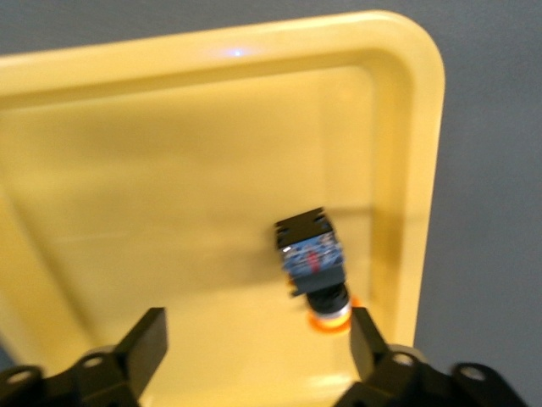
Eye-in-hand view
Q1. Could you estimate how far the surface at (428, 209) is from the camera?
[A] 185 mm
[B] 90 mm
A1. A

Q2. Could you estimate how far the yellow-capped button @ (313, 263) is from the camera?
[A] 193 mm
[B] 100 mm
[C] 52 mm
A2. A

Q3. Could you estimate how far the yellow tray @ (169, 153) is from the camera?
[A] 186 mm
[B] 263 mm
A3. A

